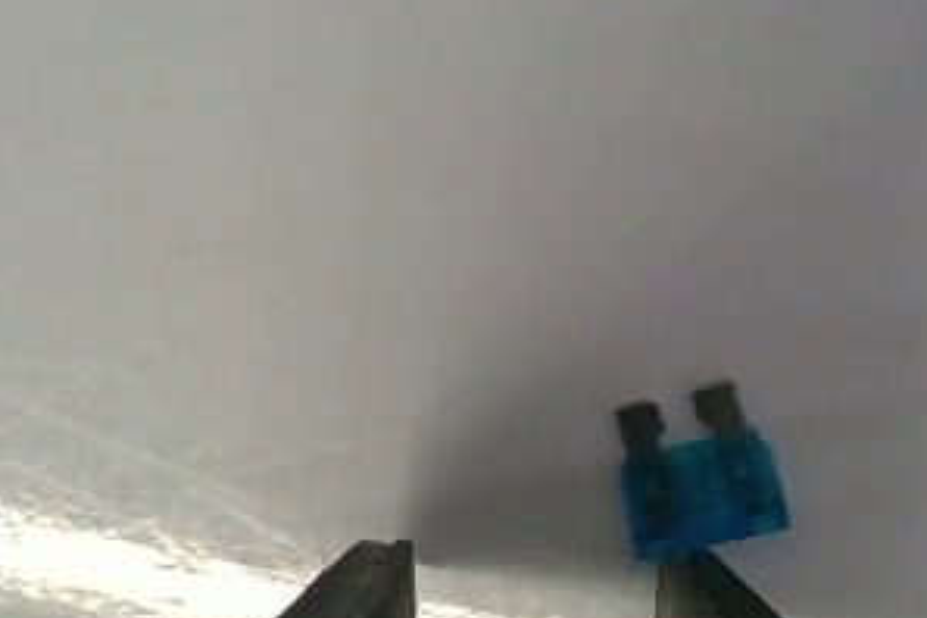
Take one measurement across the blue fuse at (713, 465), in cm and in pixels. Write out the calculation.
Physical size ~ 1.8 cm
Edge pixels: (623, 487), (769, 452)
Apparent size = sqrt((769 - 623)**2 + (487 - 452)**2) = 150 px
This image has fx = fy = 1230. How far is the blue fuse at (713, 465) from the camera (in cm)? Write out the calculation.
Depth = focal length * physical size / apparent size = 1230 * 1.8 / 150 = 14.8 cm
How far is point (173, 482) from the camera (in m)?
0.158
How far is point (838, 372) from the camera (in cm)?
14.1
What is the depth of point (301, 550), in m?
0.159
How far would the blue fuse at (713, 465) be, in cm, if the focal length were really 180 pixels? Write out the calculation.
Depth = focal length * physical size / apparent size = 180 * 1.8 / 150 = 2.2 cm
